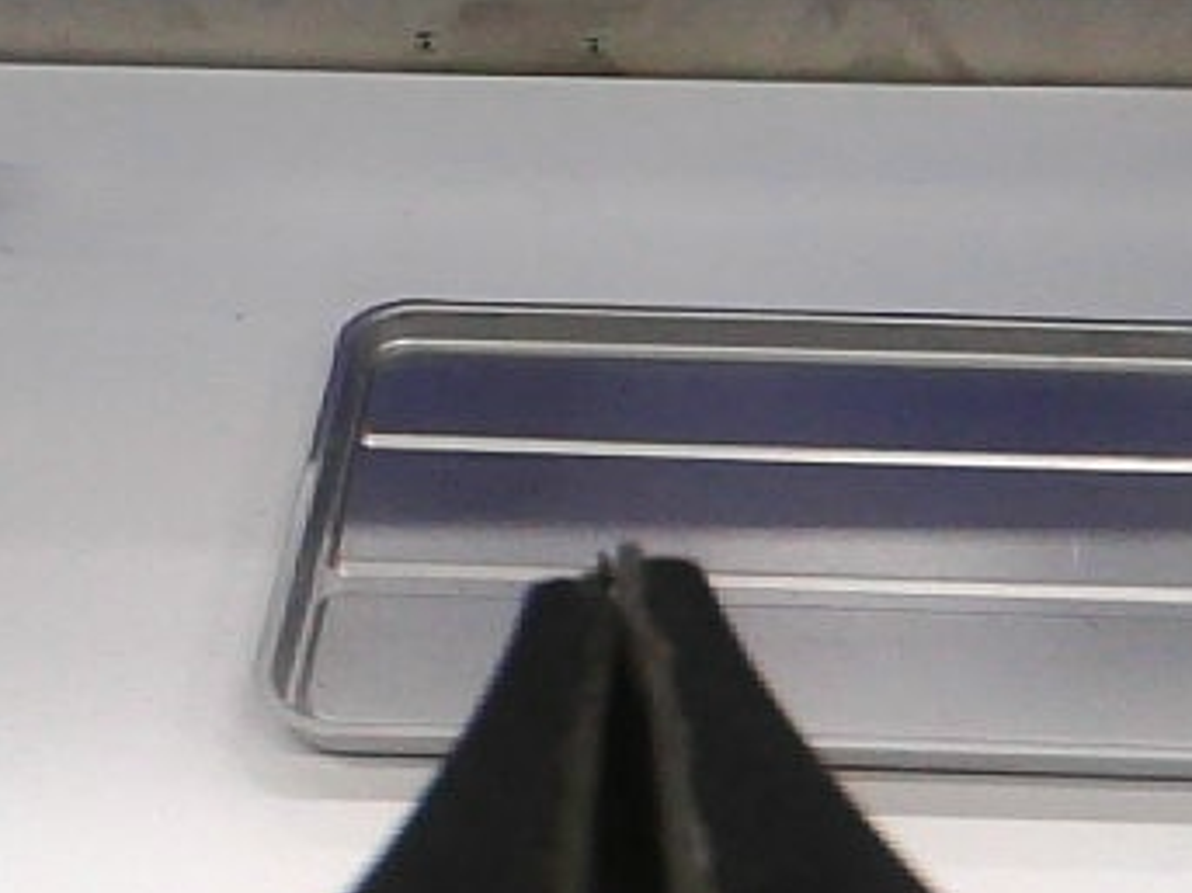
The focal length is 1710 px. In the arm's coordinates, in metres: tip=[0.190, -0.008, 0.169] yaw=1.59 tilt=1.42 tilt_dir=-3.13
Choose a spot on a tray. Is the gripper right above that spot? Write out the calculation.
Tray: at (877, 672)
Going straight down, the gripper lands: below the picture
Error right in the picture ≈ 0.053 m
Error up in the picture ≈ 0.171 m
Picture right, in the arm's axes = (cos(yaw), sin(yaw)) = (cos(1.59), sin(1.59)) = (-0.019, 1.000)
Picture up, in the arm's axes = (-sin(yaw), cos(yaw)) = (-1.000, -0.019)
Move = error right · picture right + error up · picture up = 0.053 · (-0.019, 1.000) + 0.171 · (-1.000, -0.019) = (-0.172, 0.050) m
New position = tip + move = (0.190, -0.008) + (-0.172, 0.050) = (0.018, 0.042) m
Length of the move = √((-0.172)² + 0.050²) = 0.179 m
Lined up (within 0.02 m)? 0.179 ≥ 0.02, so no
